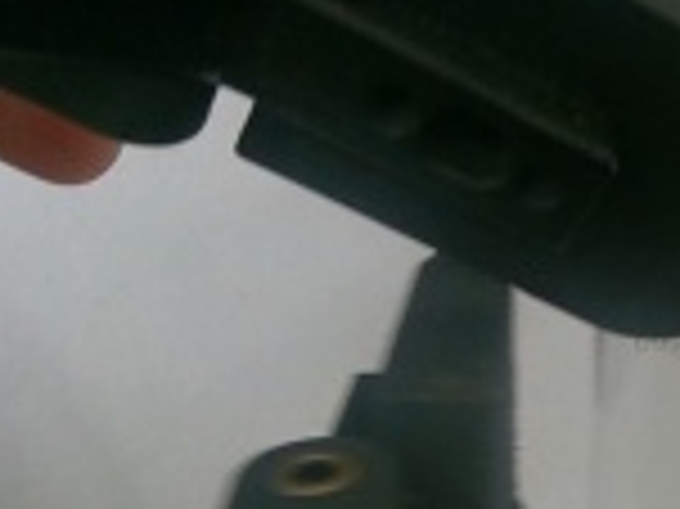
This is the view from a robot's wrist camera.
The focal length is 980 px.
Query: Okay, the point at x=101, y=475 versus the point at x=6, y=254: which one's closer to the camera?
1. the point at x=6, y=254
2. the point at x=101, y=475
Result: 2. the point at x=101, y=475
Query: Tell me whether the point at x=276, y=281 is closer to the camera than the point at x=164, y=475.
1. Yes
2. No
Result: 2. No
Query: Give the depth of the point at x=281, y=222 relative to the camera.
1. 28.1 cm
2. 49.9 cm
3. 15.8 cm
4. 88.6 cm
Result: 1. 28.1 cm
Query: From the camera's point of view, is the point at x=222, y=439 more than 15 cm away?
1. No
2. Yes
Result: 2. Yes
